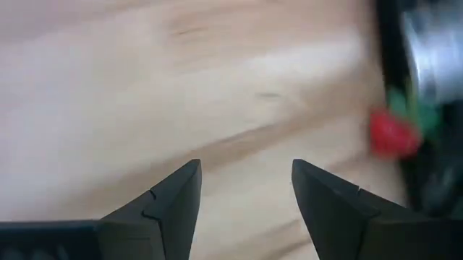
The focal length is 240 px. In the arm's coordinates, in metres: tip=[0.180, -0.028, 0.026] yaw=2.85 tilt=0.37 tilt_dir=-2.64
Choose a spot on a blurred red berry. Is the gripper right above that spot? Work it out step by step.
Blurred red berry: pixel (394, 133)
Going straight down, the gripper lands at: (229, 152)
Offset right in the image: about 0.126 m
Offset up in the image: about 0.009 m
Image right, in the arm's axes = (cos(yaw), sin(yaw)) = (cos(2.85), sin(2.85)) = (-0.958, 0.287)
Image up, in the arm's axes = (-sin(yaw), cos(yaw)) = (-0.287, -0.958)
Move = offset right * image right + offset up * image up = 0.126 * (-0.958, 0.287) + 0.009 * (-0.287, -0.958) = (-0.123, 0.028) m
Target = tip + move = (0.180, -0.028) + (-0.123, 0.028) = (0.057, 0.000) m
Length of the move = sqrt((-0.123)^2 + 0.028^2) = 0.126 m
Lined up (within 0.02 m)? 0.126 >= 0.02, so no
